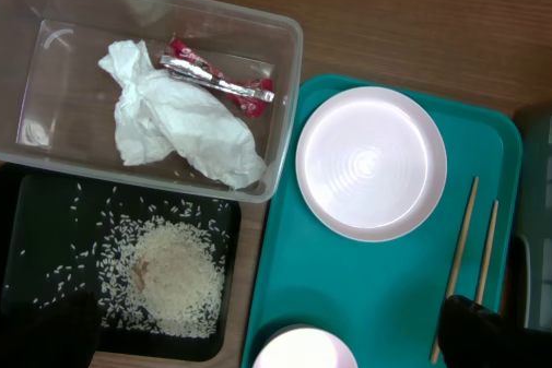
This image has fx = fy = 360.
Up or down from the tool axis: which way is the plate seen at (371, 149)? down
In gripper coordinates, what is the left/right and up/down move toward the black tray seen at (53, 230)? left 25.4 cm, down 15.7 cm
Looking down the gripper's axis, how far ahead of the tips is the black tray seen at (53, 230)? about 27.1 cm
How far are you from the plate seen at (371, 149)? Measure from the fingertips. about 37.9 cm
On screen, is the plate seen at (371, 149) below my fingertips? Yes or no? no
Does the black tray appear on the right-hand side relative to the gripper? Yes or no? no
